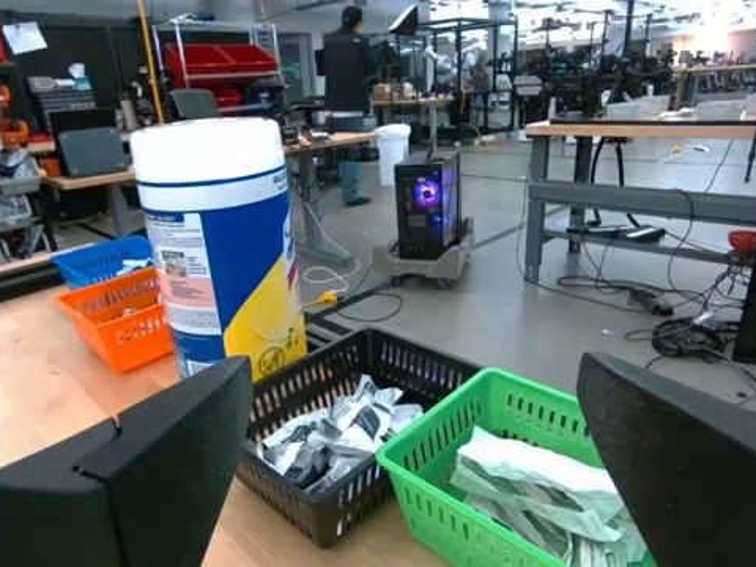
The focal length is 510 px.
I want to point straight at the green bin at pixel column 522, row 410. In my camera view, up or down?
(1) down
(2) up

1

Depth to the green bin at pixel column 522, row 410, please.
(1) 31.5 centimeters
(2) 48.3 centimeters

1

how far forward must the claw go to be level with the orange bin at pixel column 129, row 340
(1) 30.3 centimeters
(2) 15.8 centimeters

1

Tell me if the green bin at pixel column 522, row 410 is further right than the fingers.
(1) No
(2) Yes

2

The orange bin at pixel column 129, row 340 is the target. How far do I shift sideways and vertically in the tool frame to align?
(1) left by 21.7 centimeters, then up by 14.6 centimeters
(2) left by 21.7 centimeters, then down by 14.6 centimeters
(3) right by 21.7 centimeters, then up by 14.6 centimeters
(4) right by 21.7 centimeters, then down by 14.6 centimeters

2

